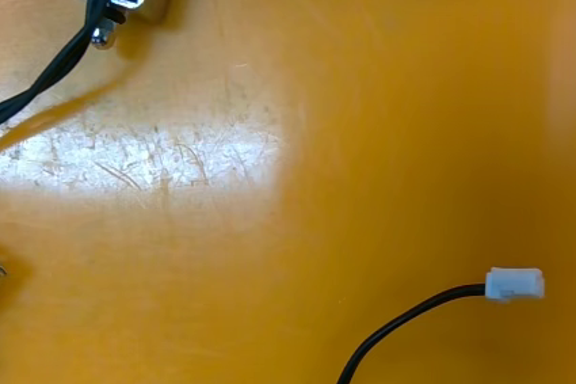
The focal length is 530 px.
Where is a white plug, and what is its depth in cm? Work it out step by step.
Position in the image: (512, 284)
Edge pixels: (484, 284), (544, 284)
Span in the image = 544 - 484 = 60 px
True span: about 1.2 cm
Distance = focal length * true span / span in the image = 530 * 1.2 / 60 = 10.6 cm
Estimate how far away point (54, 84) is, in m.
0.10
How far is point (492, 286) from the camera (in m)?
0.11
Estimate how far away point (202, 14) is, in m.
0.10
